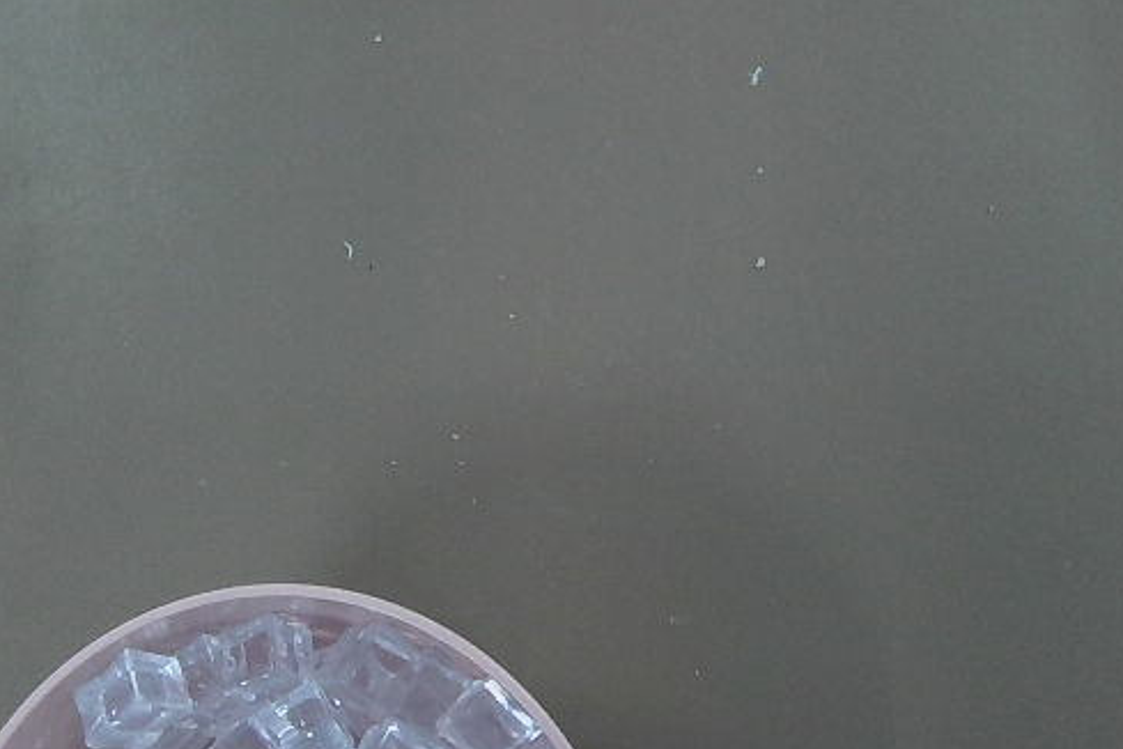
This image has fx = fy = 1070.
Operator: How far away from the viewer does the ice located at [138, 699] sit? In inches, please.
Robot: Depth: 12.3 in.
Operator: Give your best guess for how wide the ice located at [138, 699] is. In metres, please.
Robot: I'd estimate 0.032 m.
